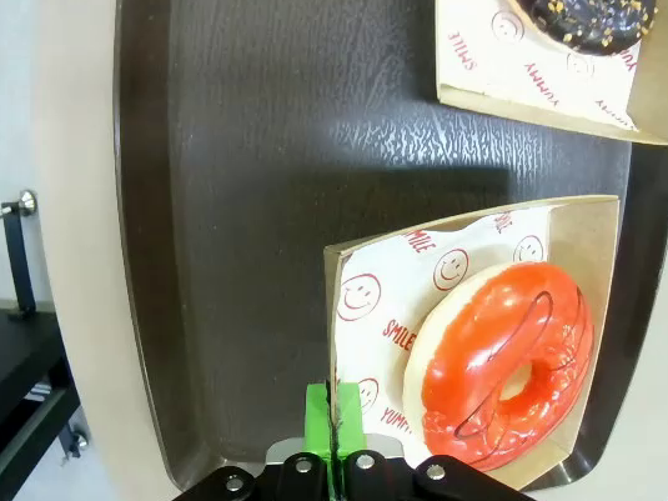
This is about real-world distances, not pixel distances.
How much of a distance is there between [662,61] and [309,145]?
0.626 ft

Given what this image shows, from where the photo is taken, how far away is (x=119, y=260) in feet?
0.767

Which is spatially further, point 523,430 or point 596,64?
point 596,64

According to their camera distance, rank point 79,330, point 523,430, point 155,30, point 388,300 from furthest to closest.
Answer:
point 79,330 → point 155,30 → point 523,430 → point 388,300

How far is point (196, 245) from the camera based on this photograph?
227mm

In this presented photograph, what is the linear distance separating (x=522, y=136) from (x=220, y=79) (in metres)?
0.152

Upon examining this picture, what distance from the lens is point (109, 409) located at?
0.263m

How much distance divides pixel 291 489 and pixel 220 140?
16.8 centimetres

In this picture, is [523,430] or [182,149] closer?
[523,430]

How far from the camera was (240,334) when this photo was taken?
0.242m

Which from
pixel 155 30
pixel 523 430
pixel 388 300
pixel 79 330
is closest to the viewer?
pixel 388 300

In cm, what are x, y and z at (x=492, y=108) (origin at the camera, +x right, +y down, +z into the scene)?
(6.7, -6.1, 17.7)

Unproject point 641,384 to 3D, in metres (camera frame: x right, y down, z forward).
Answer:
(0.223, 0.095, 0.264)

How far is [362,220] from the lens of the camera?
0.735 ft

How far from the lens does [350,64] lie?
0.202 m

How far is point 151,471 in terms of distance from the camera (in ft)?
0.912

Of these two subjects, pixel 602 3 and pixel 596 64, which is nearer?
pixel 602 3

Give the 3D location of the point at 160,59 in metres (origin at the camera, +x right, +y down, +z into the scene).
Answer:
(-0.084, -0.093, 0.194)

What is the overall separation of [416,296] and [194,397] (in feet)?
0.550

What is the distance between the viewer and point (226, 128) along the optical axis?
210mm

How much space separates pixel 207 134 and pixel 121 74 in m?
0.052

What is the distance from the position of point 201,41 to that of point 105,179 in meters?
0.089

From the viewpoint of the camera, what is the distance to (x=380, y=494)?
8.7 cm
